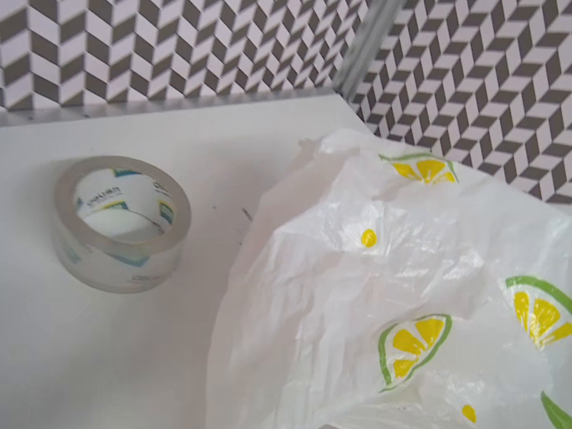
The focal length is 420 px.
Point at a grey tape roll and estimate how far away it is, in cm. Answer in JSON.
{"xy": [120, 203], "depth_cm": 39.2}
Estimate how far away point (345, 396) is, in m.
0.23
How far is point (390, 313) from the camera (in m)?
0.27
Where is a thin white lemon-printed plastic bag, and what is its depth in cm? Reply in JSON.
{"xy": [437, 317], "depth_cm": 28.5}
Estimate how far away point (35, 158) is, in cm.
39.3
